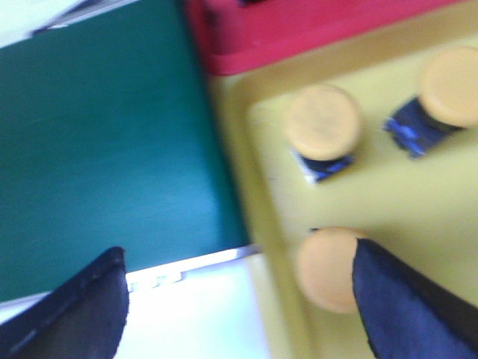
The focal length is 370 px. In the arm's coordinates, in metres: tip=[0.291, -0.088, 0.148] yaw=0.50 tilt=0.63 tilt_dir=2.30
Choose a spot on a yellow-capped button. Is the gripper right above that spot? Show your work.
Yellow-capped button: pixel (326, 254)
Where the gripper would land: (274, 268)
Error right in the image ≈ 0.028 m
Error up in the image ≈ 0.005 m
Image right, in the arm's axes = (cos(yaw), sin(yaw)) = (cos(0.50), sin(0.50)) = (0.878, 0.479)
Image up, in the arm's axes = (-sin(yaw), cos(yaw)) = (-0.479, 0.878)
Move = error right × image right + error up × image up = 0.028 × (0.878, 0.479) + 0.005 × (-0.479, 0.878) = (0.022, 0.018) m
New position = tip + move = (0.291, -0.088) + (0.022, 0.018) = (0.313, -0.070) m
Length of the move = √(0.022² + 0.018²) = 0.028 m
Lined up (within 0.02 m)? 0.028 ≥ 0.02, so no
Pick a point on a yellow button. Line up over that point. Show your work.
Yellow button: pixel (449, 81)
Where the gripper would land: (274, 268)
Error right in the image ≈ 0.088 m
Error up in the image ≈ 0.083 m
Image right, in the arm's axes = (cos(yaw), sin(yaw)) = (cos(0.50), sin(0.50)) = (0.878, 0.479)
Image up, in the arm's axes = (-sin(yaw), cos(yaw)) = (-0.479, 0.878)
Move = error right × image right + error up × image up = 0.088 × (0.878, 0.479) + 0.083 × (-0.479, 0.878) = (0.038, 0.115) m
New position = tip + move = (0.291, -0.088) + (0.038, 0.115) = (0.329, 0.027) m
Length of the move = √(0.038² + 0.115²) = 0.121 m
Already lined up (within 0.02 m)? 0.121 ≥ 0.02, so no
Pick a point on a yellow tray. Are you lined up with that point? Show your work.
Yellow tray: pixel (415, 206)
Where the gripper would land: (274, 268)
Error right in the image ≈ 0.090 m
Error up in the image ≈ 0.037 m
Image right, in the arm's axes = (cos(yaw), sin(yaw)) = (cos(0.50), sin(0.50)) = (0.878, 0.479)
Image up, in the arm's axes = (-sin(yaw), cos(yaw)) = (-0.479, 0.878)
Move = error right × image right + error up × image up = 0.090 × (0.878, 0.479) + 0.037 × (-0.479, 0.878) = (0.061, 0.076) m
New position = tip + move = (0.291, -0.088) + (0.061, 0.076) = (0.352, -0.012) m
Length of the move = √(0.061² + 0.076²) = 0.097 m
Lined up (within 0.02 m)? 0.097 ≥ 0.02, so no
